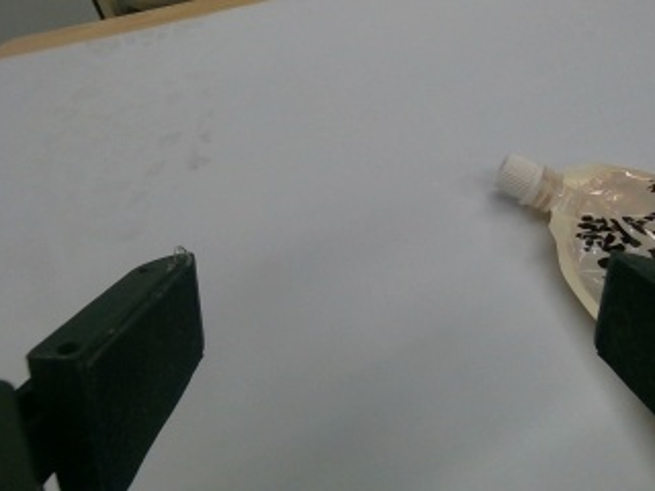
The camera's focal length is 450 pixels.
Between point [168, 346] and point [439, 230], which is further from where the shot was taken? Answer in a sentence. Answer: Point [439, 230], it's more distant.
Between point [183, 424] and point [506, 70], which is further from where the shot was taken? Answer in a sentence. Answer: Point [506, 70], it's more distant.
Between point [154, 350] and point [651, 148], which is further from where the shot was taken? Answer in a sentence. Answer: Point [651, 148], it's more distant.
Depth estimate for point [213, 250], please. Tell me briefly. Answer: Close to 0.204 meters.
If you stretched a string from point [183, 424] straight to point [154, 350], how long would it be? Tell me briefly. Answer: Close to 0.093 meters.
